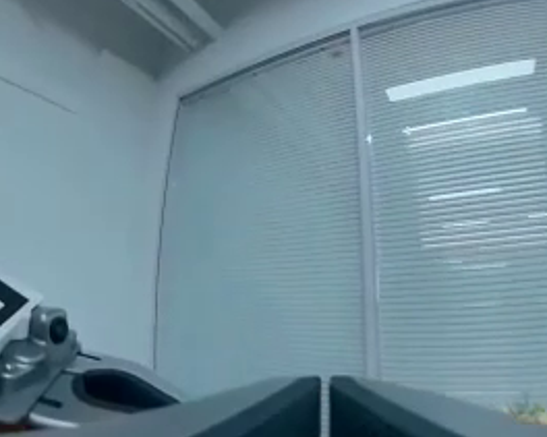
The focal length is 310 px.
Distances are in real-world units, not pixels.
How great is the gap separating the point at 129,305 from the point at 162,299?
0.24 m

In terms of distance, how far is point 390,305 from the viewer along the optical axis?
90.3cm

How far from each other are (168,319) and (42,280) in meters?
0.58

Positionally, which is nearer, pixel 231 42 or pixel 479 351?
pixel 479 351

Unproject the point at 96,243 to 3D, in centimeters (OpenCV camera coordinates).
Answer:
(-86.3, 11.8, 144.8)

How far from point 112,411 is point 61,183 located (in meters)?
1.53

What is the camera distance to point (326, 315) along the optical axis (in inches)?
39.37

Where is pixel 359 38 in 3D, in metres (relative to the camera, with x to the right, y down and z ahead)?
(0.342, -0.759, 1.170)

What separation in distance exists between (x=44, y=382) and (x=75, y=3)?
2.13 m

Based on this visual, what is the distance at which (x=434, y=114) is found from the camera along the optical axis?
3.118 ft

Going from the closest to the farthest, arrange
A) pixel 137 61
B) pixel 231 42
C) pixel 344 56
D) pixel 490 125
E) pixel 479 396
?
pixel 479 396 → pixel 490 125 → pixel 344 56 → pixel 231 42 → pixel 137 61

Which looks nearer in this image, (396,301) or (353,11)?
(396,301)

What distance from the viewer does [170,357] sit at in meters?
1.33

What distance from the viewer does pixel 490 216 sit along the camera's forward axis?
0.80m

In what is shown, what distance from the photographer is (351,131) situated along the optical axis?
1106 millimetres

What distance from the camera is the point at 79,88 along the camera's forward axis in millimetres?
1483

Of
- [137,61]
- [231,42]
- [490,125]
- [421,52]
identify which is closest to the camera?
[490,125]

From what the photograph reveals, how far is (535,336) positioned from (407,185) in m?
0.60

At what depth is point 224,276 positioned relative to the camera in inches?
49.54

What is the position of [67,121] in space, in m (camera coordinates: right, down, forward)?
(-1.034, -0.478, 1.416)

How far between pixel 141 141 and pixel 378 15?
1401mm

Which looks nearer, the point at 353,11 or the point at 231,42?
the point at 353,11

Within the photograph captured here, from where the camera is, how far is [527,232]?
0.72 metres
